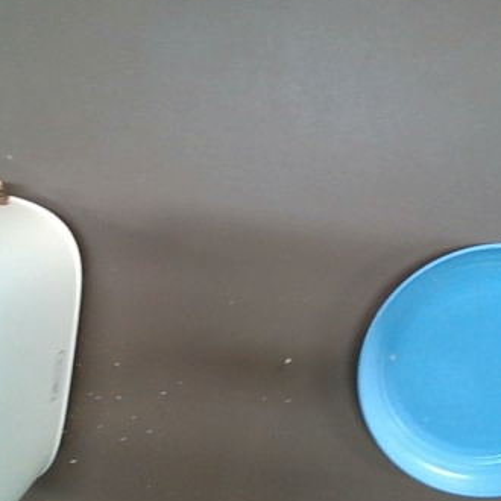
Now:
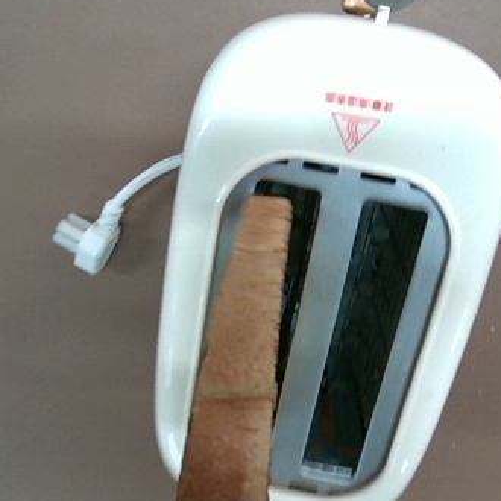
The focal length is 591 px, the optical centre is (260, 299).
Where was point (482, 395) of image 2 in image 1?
[150, 491]
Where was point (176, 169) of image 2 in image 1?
out of view
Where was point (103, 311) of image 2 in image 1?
out of view
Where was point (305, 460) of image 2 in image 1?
out of view
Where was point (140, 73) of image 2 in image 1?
out of view
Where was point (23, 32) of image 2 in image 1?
out of view
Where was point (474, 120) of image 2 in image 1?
out of view
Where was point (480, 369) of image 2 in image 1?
[145, 468]
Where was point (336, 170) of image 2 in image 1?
out of view
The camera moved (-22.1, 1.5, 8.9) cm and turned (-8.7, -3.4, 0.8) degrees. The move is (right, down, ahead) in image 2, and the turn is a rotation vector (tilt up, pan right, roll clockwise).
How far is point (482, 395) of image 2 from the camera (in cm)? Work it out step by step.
Match in image 1: (150, 491)
Lens distortion: small
With the camera's turn undone = (150, 491) rotated by (8.7, 3.4, -0.8) degrees = (191, 396)
Shift in x = 191 - 482 = -291 px
Pixels from centre = 191 - 260 = -69 px
Depth = (focal length · move right - pixels from centre · move ahead) / shift = (591 · (-22.1) - (-69) · 8.9) / (-291) = (-13061.1 - (-614.1)) / (-291) = -12447 / (-291) = 42.8 cm
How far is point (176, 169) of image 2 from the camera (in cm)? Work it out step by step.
Match in image 1: out of view, so can't triangulate
Estimated depth ≈ 38.1 cm
